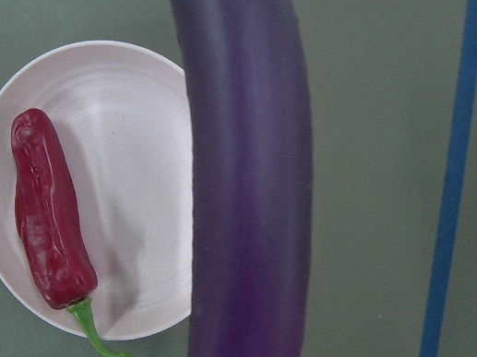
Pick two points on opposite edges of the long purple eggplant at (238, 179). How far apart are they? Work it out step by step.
True size ~ 2.4 cm
Opposite edges: (193, 181), (312, 178)
Size in pixels = sqrt((312 - 193)**2 + (181 - 178)**2) = 119 px
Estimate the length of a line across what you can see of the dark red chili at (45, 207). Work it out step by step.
True size ~ 16.0 cm
Opposite edges: (16, 116), (86, 335)
Size in pixels = sqrt((86 - 16)**2 + (335 - 116)**2) = 230 px
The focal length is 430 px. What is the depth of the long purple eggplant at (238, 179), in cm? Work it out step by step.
Depth = focal length * true size / size in pixels = 430 * 2.4 / 119 = 8.7 cm
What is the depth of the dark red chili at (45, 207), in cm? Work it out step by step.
Depth = focal length * true size / size in pixels = 430 * 16.0 / 230 = 29.9 cm
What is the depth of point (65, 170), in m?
0.31
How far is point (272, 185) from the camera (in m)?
0.08
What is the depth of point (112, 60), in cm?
28.9
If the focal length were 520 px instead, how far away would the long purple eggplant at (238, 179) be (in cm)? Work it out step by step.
Depth = focal length * true size / size in pixels = 520 * 2.4 / 119 = 10.5 cm
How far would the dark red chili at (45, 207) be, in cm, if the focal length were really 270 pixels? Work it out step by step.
Depth = focal length * true size / size in pixels = 270 * 16.0 / 230 = 18.8 cm
